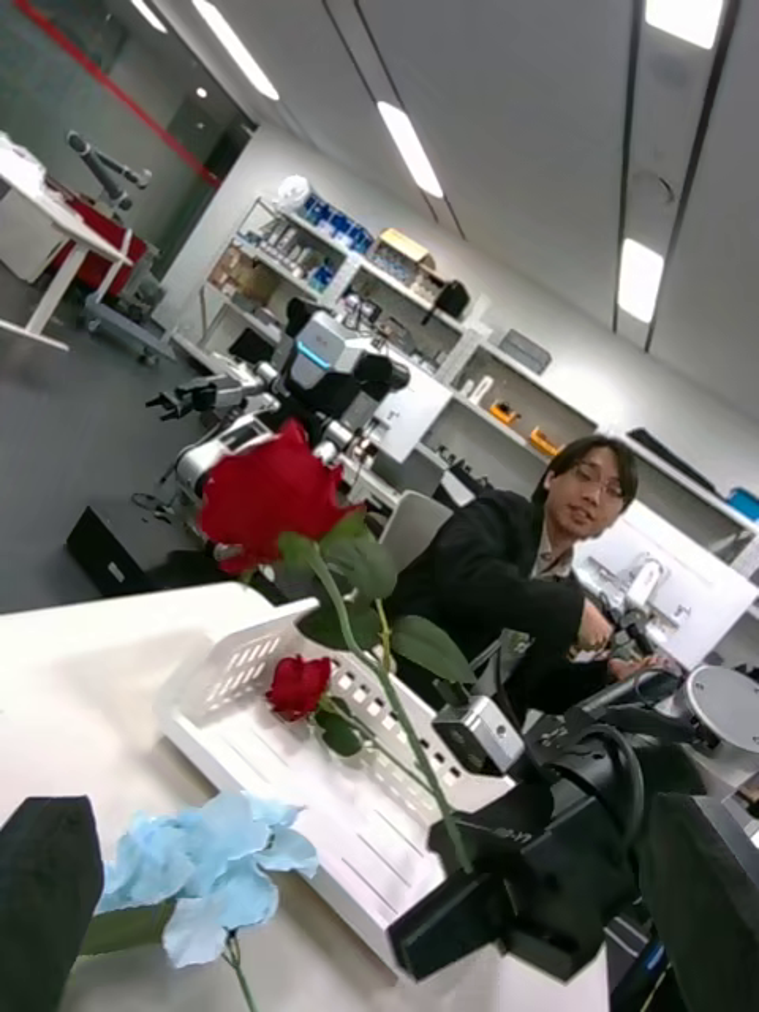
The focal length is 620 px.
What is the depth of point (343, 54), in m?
4.523
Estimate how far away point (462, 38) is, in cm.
356.2
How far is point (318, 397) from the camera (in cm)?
216.1
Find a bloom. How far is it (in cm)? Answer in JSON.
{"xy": [217, 865], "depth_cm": 39.6}
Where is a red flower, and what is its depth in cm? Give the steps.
Location: (296, 687)
Opposite edges: (287, 718), (307, 661)
Apparent size = √((307 − 287)² + (718 − 661)²) = 60 px
Real size ≈ 7.1 cm
Depth = focal length × real size / apparent size = 620 × 7.1 / 60 = 73.4 cm
